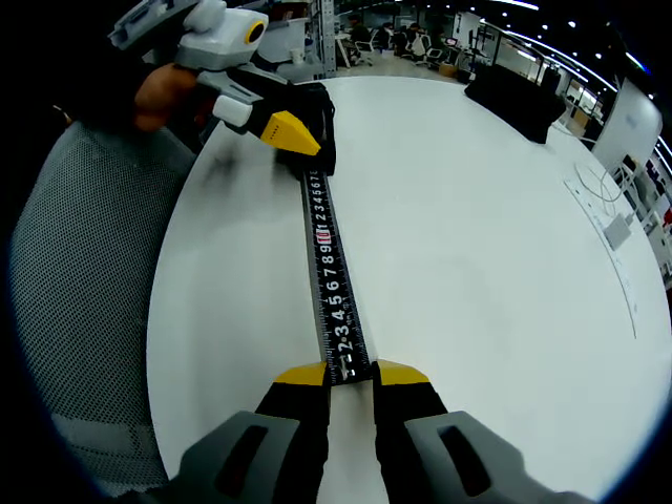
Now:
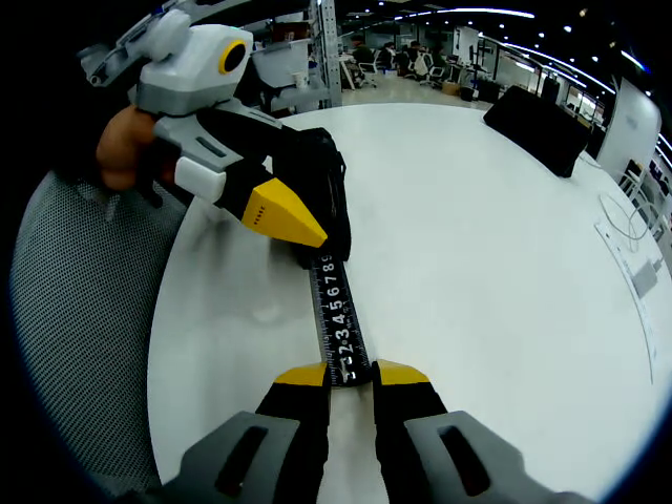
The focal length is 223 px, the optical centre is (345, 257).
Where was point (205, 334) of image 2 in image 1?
[214, 237]
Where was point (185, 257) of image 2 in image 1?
[197, 188]
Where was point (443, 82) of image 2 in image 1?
[440, 63]
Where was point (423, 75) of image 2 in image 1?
[420, 55]
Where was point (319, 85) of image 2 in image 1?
[315, 61]
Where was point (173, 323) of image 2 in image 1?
[185, 236]
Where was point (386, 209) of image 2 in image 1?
[368, 148]
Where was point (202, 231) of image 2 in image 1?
[211, 170]
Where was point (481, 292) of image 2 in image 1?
[444, 204]
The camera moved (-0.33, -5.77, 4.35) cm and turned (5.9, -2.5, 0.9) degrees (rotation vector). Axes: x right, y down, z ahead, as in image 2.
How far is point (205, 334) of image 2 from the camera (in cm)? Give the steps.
Match in image 1: (214, 237)
Lens distortion: too large to triangulate
Estimated depth ~ 14.0 cm
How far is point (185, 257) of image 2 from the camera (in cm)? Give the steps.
Match in image 1: (197, 188)
Lens distortion: too large to triangulate
Estimated depth ~ 18.9 cm
